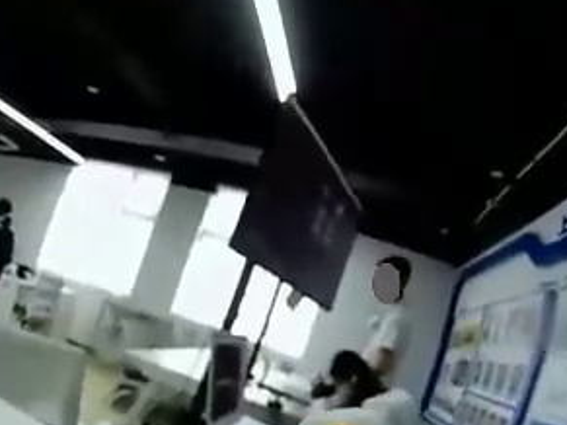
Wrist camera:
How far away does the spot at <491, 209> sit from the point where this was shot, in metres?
3.501 metres or so.
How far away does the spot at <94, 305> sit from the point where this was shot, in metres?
4.382 metres or so.
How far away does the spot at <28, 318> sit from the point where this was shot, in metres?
3.732 metres or so.
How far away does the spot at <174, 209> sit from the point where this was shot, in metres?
5.092 metres or so.
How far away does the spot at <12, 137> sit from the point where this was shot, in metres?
4.926 metres or so.
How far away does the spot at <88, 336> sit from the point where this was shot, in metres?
4.220 metres or so.
